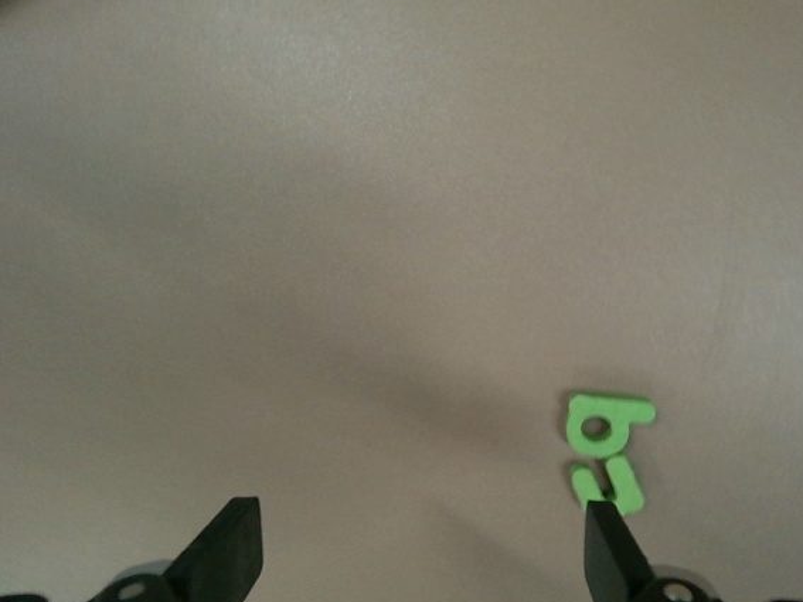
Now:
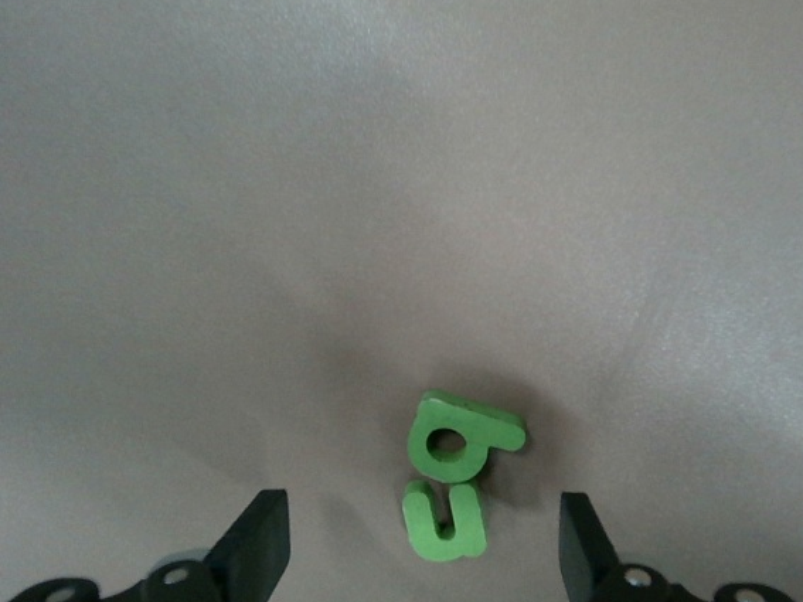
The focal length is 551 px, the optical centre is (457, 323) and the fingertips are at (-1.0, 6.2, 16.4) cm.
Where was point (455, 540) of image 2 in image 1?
[618, 501]
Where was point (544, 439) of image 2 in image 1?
[670, 410]
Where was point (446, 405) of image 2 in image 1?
[590, 399]
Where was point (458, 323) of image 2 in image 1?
[583, 336]
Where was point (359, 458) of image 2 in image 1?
[531, 453]
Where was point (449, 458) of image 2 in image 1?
[600, 438]
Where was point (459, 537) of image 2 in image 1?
[621, 498]
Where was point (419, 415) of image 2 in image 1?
[571, 411]
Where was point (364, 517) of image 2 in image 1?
[544, 496]
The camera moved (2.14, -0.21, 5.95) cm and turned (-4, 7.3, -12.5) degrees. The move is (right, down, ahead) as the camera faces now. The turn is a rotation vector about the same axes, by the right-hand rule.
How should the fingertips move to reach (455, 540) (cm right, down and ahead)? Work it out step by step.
Match in image 1: (618, 501)
Lens distortion: small
Without the rotation = (618, 501) rotated by (4, -7.3, 12.5) degrees = (506, 478)
Parallax in y = 478 − 540 = -62 px
Pixels from centre = 478 − 323 = 155 px
Depth = (focal length × move down − pixels from centre × move ahead) ÷ parallax = (551 × (-0.21) − 155 × 5.95) ÷ (-62) = (-115.71 − 922.25) ÷ (-62) = -1037.96 ÷ (-62) = 16.7 cm
Right of the camera = (x − centre x) × depth ÷ focal length = (455 − 457) × 16.7 ÷ 551 = -0.1 cm
Down from the camera = (y − centre y) × depth ÷ focal length = (540 − 323) × 16.7 ÷ 551 = 6.6 cm
From the fingertips = (right, down, depth) − fingertips = (-0.1, 6.6, 16.7) − (-1.0, 6.2, 16.4) = (0.9, 0.4, 0.3) cm
Would the fingertips close on that exact spot? yes
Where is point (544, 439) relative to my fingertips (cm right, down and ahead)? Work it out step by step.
Match in image 1: (670, 410)
Lens distortion: small
Without the rotation = (670, 410) rotated by (4, -7.3, 12.5) degrees = (573, 403)
Parallax in y = 403 − 439 = -36 px
Pixels from centre = 403 − 323 = 80 px
Depth = (focal length × move down − pixels from centre × move ahead) ÷ parallax = (551 × (-0.21) − 80 × 5.95) ÷ (-36) = (-115.71 − 476) ÷ (-36) = -591.71 ÷ (-36) = 16.4 cm
Right of the camera = (x − centre x) × depth ÷ focal length = (544 − 457) × 16.4 ÷ 551 = 2.6 cm
Down from the camera = (y − centre y) × depth ÷ focal length = (439 − 323) × 16.4 ÷ 551 = 3.5 cm
From the fingertips = (right, down, depth) − fingertips = (2.6, 3.5, 16.4) − (-1.0, 6.2, 16.4) = (3.6, -2.7, 0.0) cm
Would the fingertips close on that exact spot? no
